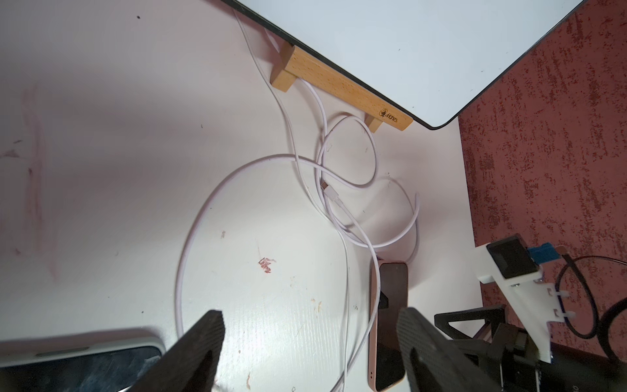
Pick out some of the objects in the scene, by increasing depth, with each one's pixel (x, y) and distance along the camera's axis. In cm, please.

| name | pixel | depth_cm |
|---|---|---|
| wooden stand | [296, 63] | 19.4 |
| white board | [430, 59] | 24.6 |
| smartphone | [386, 369] | 28.8 |

